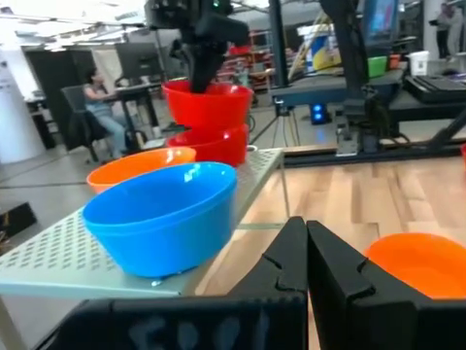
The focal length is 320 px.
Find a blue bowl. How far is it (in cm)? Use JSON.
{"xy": [159, 219], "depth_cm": 20.3}
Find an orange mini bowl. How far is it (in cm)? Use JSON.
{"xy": [145, 161], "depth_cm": 40.3}
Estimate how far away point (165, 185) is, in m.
0.30
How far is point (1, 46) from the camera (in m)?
4.29
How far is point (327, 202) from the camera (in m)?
0.68
